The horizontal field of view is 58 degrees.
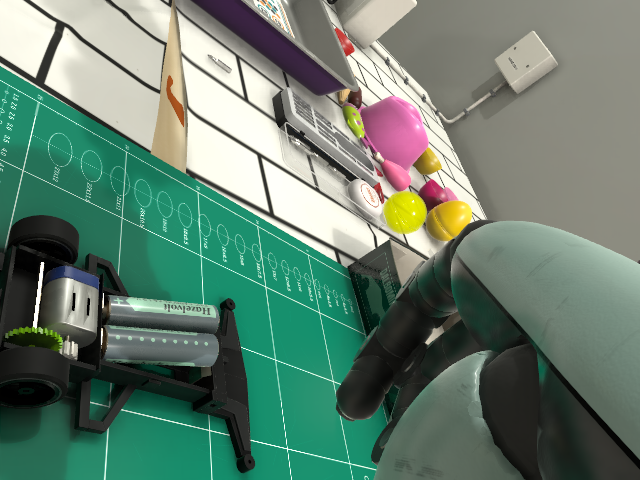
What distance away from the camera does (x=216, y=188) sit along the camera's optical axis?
1.232 feet

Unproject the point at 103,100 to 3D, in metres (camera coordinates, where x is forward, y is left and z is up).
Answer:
(0.333, 0.124, 0.080)

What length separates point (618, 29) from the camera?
3.281 ft

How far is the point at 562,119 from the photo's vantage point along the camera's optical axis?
1.002 m

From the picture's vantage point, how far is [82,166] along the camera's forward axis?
11.31 inches

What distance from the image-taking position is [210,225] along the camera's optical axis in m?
0.344

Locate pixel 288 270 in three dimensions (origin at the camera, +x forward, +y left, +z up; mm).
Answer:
(384, 21, -20)

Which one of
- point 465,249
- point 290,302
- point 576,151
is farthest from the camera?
point 576,151

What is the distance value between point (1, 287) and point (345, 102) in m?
0.553

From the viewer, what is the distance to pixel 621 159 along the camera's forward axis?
2.957ft

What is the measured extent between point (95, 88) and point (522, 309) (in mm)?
306

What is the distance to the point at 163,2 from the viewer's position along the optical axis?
465 mm

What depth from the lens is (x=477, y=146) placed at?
1.105m

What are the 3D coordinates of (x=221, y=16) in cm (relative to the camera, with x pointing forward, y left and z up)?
(52.2, 8.8, 20.1)

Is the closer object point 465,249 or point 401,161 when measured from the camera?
point 465,249

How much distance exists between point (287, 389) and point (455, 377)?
23.6cm

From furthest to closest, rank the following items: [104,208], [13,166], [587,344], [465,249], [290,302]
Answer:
[290,302] > [104,208] > [13,166] > [465,249] > [587,344]

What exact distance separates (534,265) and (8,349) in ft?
0.540

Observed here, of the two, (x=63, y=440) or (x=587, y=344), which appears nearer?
(x=587, y=344)

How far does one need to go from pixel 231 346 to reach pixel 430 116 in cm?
88.0

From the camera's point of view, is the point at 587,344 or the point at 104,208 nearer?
the point at 587,344

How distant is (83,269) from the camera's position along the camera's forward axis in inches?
9.14

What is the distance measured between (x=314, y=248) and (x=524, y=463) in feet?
1.168
